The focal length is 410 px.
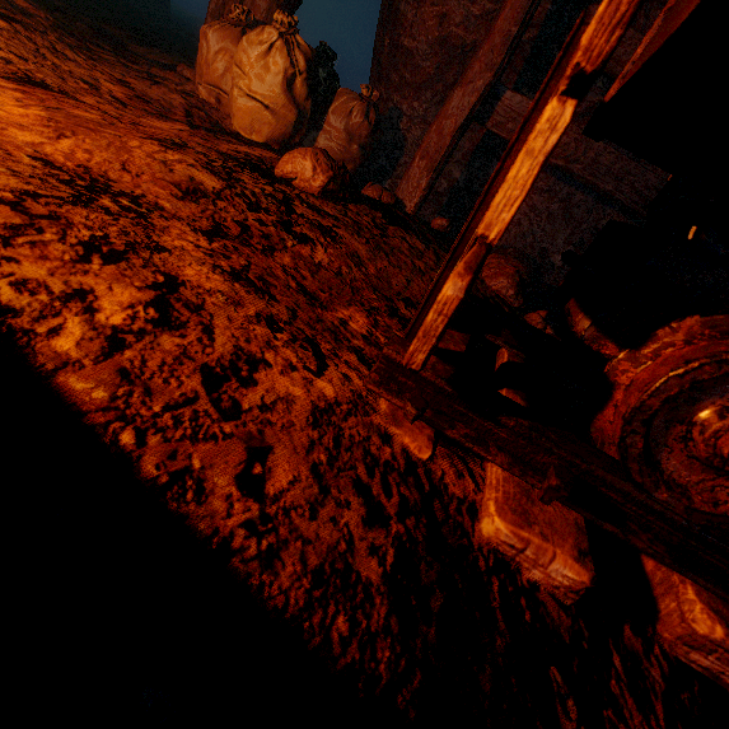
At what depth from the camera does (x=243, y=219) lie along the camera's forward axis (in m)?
1.50

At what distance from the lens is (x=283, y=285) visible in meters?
1.20

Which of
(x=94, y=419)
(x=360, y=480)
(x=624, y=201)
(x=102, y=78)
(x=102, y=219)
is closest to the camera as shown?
(x=94, y=419)

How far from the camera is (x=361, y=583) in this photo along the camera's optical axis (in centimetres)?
51

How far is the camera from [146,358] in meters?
0.59

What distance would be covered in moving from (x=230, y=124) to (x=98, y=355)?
293 cm

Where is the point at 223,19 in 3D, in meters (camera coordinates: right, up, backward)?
(-0.94, 2.29, -2.71)

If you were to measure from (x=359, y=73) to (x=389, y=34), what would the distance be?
2512 centimetres

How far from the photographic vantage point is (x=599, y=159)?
2.62 meters

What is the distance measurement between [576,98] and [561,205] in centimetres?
311

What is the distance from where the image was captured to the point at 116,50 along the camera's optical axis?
10.0ft

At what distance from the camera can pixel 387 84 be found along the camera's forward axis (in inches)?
138

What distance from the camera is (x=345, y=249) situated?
5.54 ft

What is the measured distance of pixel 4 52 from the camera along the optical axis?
6.26 ft

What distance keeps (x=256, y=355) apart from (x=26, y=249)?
0.40 meters

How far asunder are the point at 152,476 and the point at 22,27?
2.99 metres

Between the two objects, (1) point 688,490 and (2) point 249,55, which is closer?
(1) point 688,490

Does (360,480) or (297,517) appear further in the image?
(360,480)

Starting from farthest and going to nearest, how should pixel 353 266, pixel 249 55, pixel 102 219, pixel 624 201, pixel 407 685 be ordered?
pixel 624 201, pixel 249 55, pixel 353 266, pixel 102 219, pixel 407 685

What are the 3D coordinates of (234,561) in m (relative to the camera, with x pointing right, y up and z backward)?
(-0.14, -0.21, -0.43)

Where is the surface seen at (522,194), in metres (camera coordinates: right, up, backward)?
(0.22, 0.23, -0.56)

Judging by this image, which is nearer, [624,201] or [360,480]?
[360,480]

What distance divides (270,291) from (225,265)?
0.42 ft
